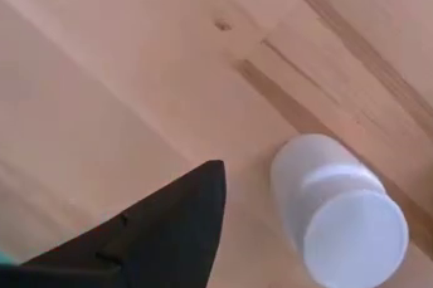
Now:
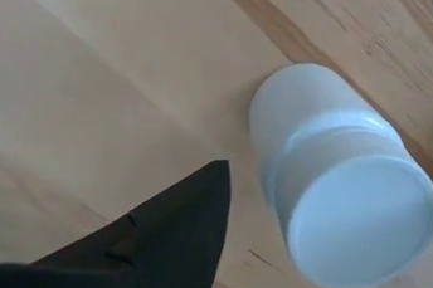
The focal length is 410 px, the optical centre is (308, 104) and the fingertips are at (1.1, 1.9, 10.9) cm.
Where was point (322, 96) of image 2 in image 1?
[324, 155]
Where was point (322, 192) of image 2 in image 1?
[326, 217]
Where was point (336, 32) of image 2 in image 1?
[333, 108]
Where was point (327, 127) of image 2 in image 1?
[328, 175]
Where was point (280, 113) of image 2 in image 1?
[292, 168]
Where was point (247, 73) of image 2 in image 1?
[266, 141]
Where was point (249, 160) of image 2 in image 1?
[271, 209]
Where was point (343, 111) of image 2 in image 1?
[339, 164]
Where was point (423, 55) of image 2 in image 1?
[402, 123]
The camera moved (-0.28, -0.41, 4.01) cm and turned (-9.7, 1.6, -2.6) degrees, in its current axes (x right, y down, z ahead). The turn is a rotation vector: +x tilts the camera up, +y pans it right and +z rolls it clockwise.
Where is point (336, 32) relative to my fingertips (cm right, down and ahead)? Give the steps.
In image 1: (333, 108)
Lens distortion: small
Corrected for the turn = (333, 108) rotated by (9.7, -1.6, 2.6) degrees = (323, 39)
Disparity in x = 323 - 336 = -13 px
Pixels from centre = 323 - 308 = 15 px
Depth = (focal length * move right - pixels from centre * move ahead) / disparity = (410 * (-0.28) - 15 * 4.01) / (-13) = (-114.8 - 60.15) / (-13) = -174.95 / (-13) = 13.5 cm
Right of the camera = (x - centre x) * depth / focal length = (336 - 308) * 13.5 / 410 = 0.9 cm
Down from the camera = (y - centre y) * depth / focal length = (32 - 104) * 13.5 / 410 = -2.4 cm
Offset = (right, down, depth) - fingertips = (0.9, -2.4, 13.5) - (1.1, 1.9, 10.9) = (-0.2, -4.3, 2.6) cm
Between the fingers? no
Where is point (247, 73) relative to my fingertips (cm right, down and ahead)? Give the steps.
In image 1: (266, 141)
Lens distortion: small
Corrected for the turn = (266, 141) rotated by (9.7, -1.6, 2.6) degrees = (254, 69)
Disparity in x = 254 - 247 = 7 px, too small to triangulate
Estimated depth: about 12.8 cm
Right of the camera = (x - centre x) * depth / focal length = (247 - 308) * 12.8 / 410 = -1.9 cm
Down from the camera = (y - centre y) * depth / focal length = (73 - 104) * 12.8 / 410 = -1.0 cm
Offset = (right, down, depth) - fingertips = (-1.9, -1.0, 12.8) - (1.1, 1.9, 10.9) = (-3.0, -2.9, 1.9) cm
Between the fingers? no
